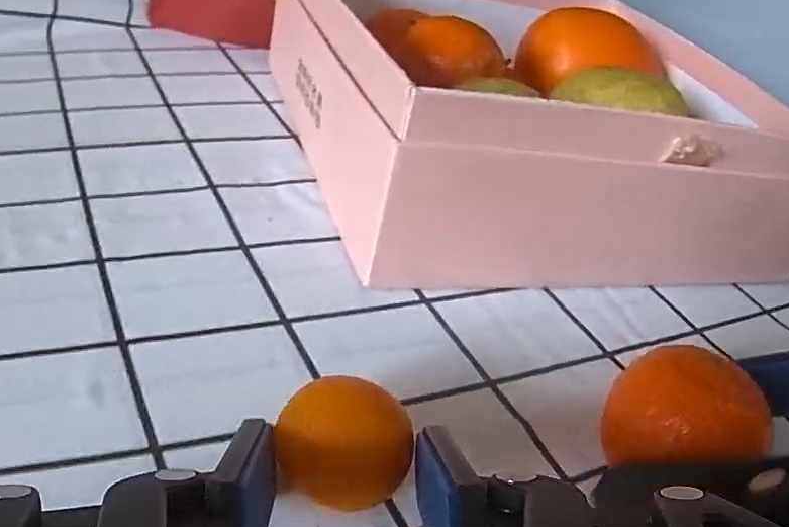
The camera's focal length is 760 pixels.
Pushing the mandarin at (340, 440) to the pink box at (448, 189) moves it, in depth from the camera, farther
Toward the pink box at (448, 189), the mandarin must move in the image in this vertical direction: up.
